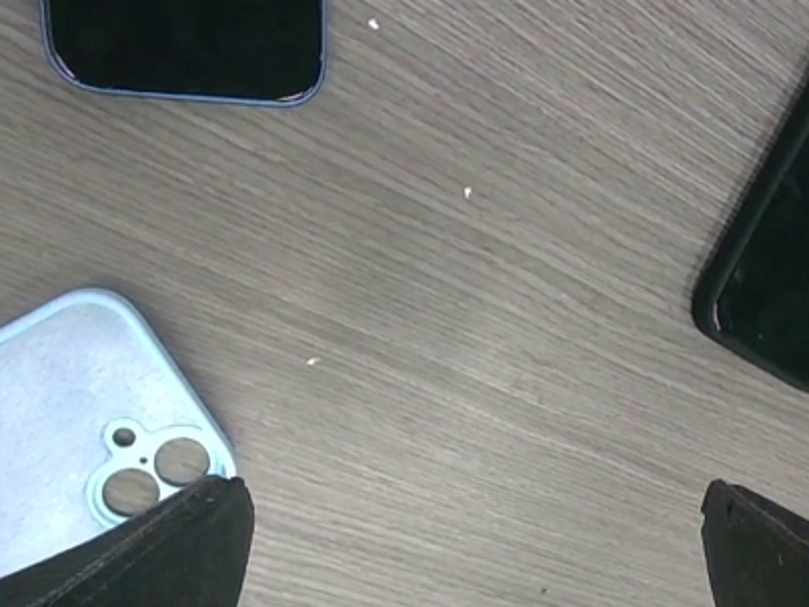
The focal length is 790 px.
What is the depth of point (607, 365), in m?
0.285
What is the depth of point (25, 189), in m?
0.209
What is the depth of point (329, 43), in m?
0.225
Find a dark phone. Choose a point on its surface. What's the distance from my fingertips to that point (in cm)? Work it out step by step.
Where the fingertips would meet: pixel (474, 497), depth: about 14.9 cm
Dark phone: pixel (199, 7), depth: about 20.5 cm
Forward = object depth - fingertip depth = 20.5 - 14.9 = 5.6 cm
Right of the fingertips: about -7.4 cm
Down from the fingertips: about -12.2 cm
Total distance = sqrt(forward^2 + right^2 + down^2) = sqrt(5.6^2 + (-7.4)^2 + (-12.2)^2) = 15.3 cm
